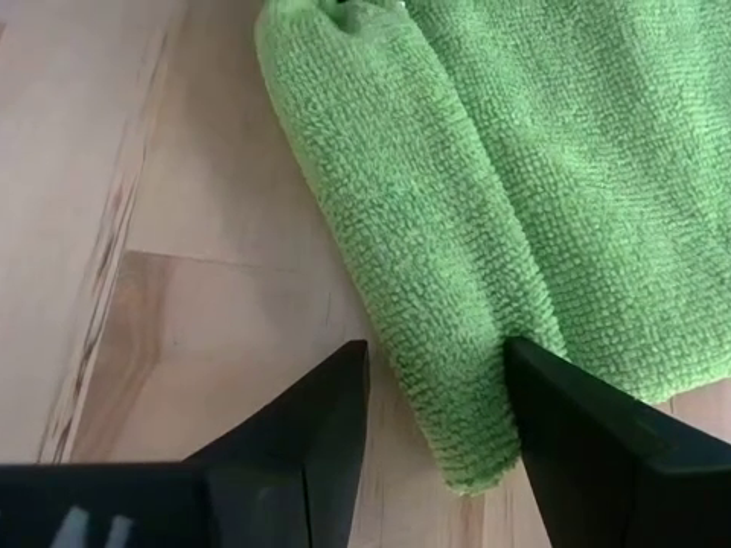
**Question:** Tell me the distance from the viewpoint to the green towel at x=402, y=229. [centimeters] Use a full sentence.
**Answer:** The camera sees the green towel at x=402, y=229 at a depth of 11 cm.

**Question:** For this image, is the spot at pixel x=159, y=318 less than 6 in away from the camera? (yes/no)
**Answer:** Yes.

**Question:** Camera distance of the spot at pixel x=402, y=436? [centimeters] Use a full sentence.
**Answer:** Measured from the camera, the spot at pixel x=402, y=436 is 11 cm away.

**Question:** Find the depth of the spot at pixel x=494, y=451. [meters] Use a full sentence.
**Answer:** The camera is separated from the spot at pixel x=494, y=451 by 0.10 m.

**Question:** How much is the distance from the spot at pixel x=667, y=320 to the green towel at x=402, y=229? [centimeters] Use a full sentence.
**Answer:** The estimated distance from the green towel at x=402, y=229 to the spot at pixel x=667, y=320 is 6 cm.

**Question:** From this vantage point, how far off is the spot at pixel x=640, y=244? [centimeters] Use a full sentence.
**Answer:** Seen from the camera, the spot at pixel x=640, y=244 lies at a depth of 12 cm.

